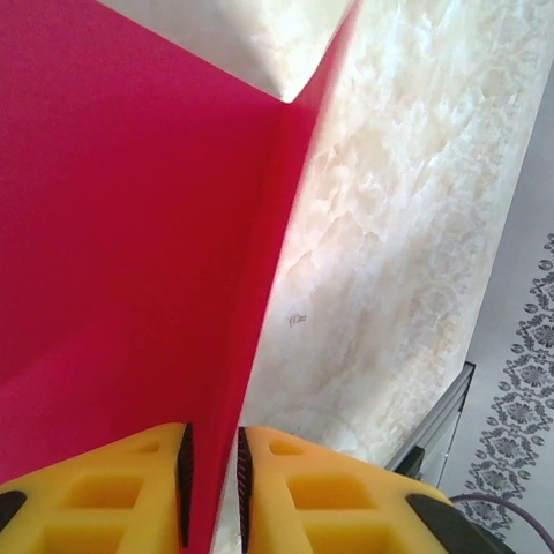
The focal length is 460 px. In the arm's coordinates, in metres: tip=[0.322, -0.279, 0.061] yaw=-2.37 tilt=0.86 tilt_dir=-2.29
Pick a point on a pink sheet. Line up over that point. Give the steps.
Pink sheet: at (126, 185)
Going straight down, the gripper lands at: (89, 367)
Offset right in the image ≈ 0.016 m
Offset up in the image ≈ 0.046 m
Image right, in the arm's axes = (cos(yaw), sin(yaw)) = (cos(-2.37), sin(-2.37)) = (-0.717, -0.697)
Image up, in the arm's axes = (-sin(yaw), cos(yaw)) = (0.697, -0.717)
Move = offset right × image right + offset up × image up = 0.016 × (-0.717, -0.697) + 0.046 × (0.697, -0.717) = (0.021, -0.044) m
New position = tip + move = (0.322, -0.279) + (0.021, -0.044) = (0.343, -0.323) m
Length of the move = √(0.021² + (-0.044)²) = 0.049 m
Lined up already (within 0.02 m)? 0.049 ≥ 0.02, so no
